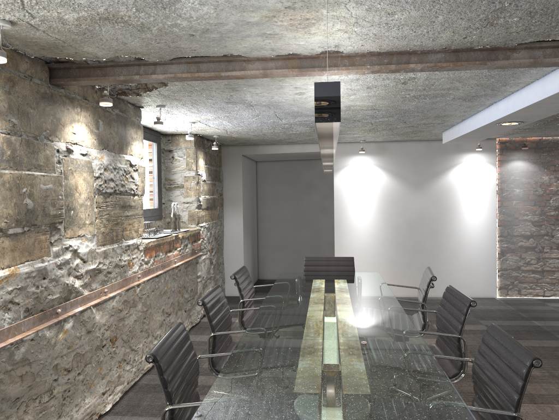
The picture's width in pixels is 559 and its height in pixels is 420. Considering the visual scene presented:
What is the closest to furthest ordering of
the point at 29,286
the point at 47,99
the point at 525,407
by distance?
the point at 29,286
the point at 47,99
the point at 525,407

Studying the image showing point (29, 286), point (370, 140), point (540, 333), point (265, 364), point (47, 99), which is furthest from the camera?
point (370, 140)

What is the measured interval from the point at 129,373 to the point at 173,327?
1.64 metres

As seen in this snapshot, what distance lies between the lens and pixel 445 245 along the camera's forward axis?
6.62 meters

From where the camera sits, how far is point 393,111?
14.0ft

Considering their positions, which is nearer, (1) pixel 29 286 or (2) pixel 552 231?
(1) pixel 29 286

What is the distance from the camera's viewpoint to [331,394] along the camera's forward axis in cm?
174

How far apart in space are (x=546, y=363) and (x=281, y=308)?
8.14 feet

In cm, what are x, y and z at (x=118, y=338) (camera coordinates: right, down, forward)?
(-114, 91, 344)

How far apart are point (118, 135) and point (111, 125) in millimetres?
131

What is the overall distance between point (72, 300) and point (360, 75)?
2144mm

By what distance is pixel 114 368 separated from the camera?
131 inches

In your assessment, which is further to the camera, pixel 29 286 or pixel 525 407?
pixel 525 407

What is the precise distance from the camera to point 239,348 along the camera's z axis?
2286mm

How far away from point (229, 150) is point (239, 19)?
16.1 feet

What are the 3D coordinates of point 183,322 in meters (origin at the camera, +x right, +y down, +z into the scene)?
(-0.98, 1.14, 4.93)

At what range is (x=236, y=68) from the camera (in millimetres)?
2572

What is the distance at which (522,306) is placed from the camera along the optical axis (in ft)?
18.7

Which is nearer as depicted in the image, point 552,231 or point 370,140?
point 552,231

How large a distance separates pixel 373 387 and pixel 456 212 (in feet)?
17.2

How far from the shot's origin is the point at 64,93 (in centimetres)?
276

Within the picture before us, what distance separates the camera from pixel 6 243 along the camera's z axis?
2.25 m

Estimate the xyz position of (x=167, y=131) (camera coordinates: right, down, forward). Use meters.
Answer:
(-1.23, -0.86, 5.34)
